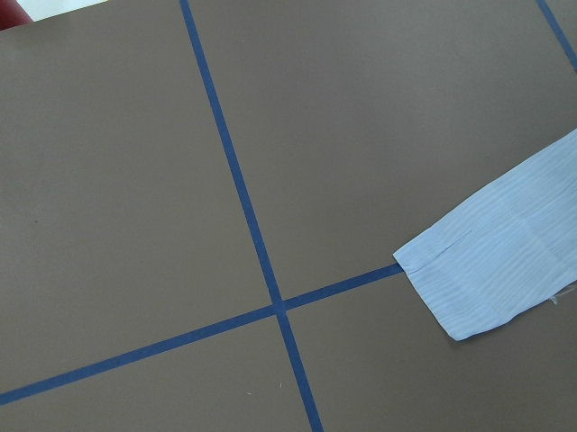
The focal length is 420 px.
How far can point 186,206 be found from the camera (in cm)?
42.7

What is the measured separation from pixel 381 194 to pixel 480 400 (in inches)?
8.34

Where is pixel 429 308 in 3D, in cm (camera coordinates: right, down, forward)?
(13.4, 8.6, 39.9)

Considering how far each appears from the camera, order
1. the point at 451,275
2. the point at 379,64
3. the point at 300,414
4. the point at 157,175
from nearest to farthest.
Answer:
1. the point at 300,414
2. the point at 451,275
3. the point at 157,175
4. the point at 379,64

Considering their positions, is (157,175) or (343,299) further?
(157,175)

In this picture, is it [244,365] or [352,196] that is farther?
[352,196]

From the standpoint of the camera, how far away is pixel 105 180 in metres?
0.43

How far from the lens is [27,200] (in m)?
0.43

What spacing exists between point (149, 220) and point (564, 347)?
1.369ft

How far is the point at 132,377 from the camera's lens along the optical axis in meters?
0.39

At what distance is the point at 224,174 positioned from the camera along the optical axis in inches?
17.11

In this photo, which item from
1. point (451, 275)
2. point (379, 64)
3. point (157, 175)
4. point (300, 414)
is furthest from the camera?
point (379, 64)

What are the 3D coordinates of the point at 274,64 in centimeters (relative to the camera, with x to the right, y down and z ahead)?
(-1.6, -17.1, 46.6)

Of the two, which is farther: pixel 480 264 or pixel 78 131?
pixel 78 131

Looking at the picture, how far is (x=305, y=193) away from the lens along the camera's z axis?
0.43 metres

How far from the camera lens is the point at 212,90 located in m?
0.46

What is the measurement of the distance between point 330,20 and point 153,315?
37.4 centimetres

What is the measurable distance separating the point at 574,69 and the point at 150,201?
0.48 meters

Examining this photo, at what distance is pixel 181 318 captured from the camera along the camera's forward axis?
400 millimetres

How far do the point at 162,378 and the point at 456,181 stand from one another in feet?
1.14

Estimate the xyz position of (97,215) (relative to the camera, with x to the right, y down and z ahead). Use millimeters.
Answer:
(-194, -3, 425)

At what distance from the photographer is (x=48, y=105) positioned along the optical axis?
455mm

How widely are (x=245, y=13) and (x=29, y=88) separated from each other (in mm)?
255
